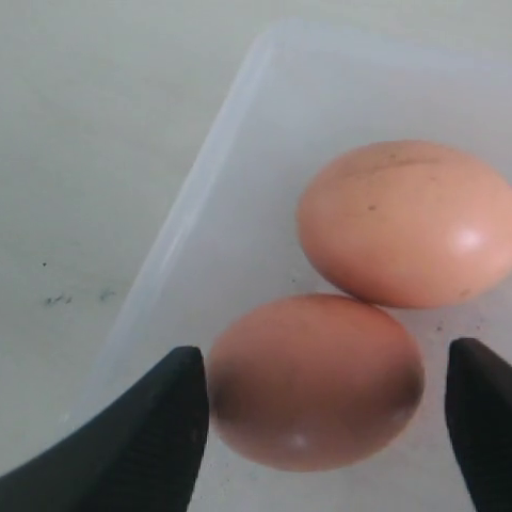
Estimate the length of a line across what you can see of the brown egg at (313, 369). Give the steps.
Actual size: about 4.1 cm
Opposite edges: (297, 297), (335, 467)
Size in pixels = sqrt((335 - 297)^2 + (467 - 297)^2) = 174 px
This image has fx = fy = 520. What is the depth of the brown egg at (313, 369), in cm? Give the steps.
Distance from the camera = focal length * actual size / size in pixels = 520 * 4.1 / 174 = 12.3 cm
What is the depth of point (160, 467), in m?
0.091
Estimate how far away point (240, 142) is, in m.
0.201
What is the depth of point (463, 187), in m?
0.121
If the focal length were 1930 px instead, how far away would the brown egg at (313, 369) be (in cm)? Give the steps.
Distance from the camera = focal length * actual size / size in pixels = 1930 * 4.1 / 174 = 45.5 cm
